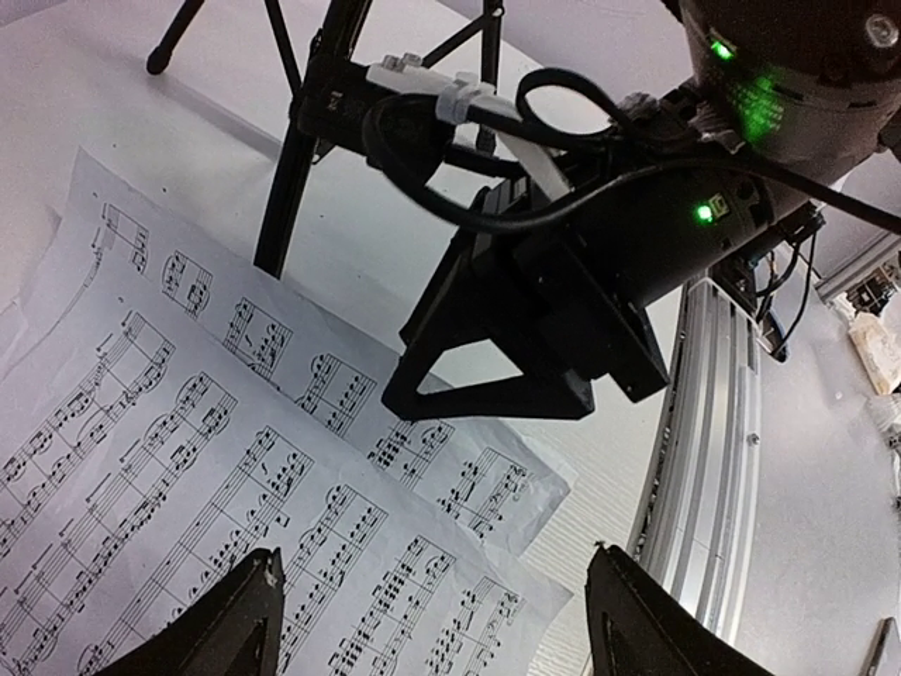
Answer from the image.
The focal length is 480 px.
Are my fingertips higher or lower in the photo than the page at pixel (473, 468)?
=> Lower.
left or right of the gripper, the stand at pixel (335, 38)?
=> Left.
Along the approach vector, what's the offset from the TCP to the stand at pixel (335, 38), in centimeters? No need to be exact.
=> 12 centimeters.
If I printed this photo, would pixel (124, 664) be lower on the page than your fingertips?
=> Yes.
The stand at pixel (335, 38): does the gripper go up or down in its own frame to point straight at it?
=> Up.
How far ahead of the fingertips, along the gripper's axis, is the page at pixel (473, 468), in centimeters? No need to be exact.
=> 11 centimeters.
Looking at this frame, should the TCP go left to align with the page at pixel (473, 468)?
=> No.
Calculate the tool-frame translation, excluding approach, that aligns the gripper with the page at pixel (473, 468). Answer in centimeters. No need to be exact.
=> Right by 2 centimeters, then down by 7 centimeters.
